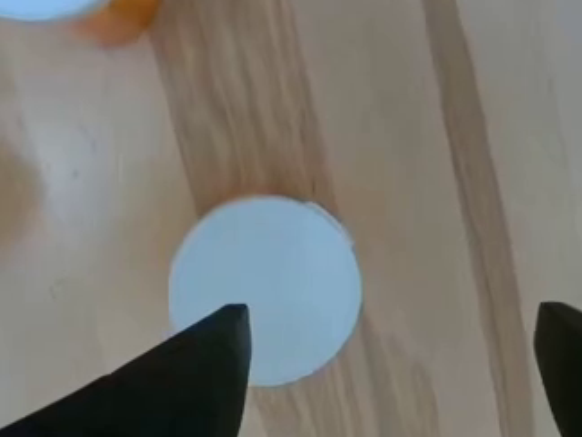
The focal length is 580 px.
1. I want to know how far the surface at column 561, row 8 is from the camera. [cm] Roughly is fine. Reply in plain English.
It's roughly 20 centimetres from the lens.
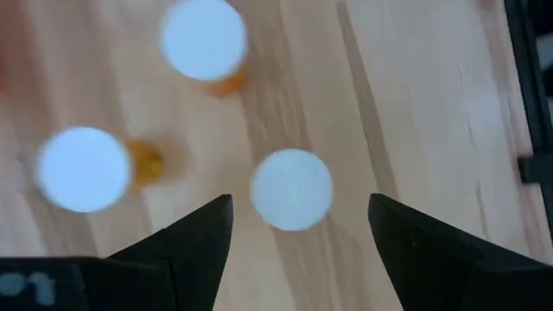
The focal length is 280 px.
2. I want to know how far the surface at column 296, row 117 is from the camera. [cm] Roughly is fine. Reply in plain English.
It's roughly 22 centimetres from the lens.
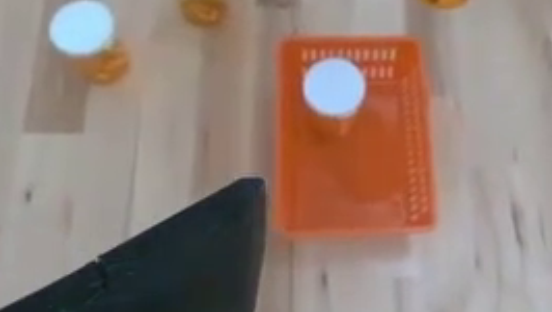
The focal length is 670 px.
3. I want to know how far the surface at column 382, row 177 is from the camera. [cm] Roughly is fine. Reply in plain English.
It's roughly 53 centimetres from the lens.
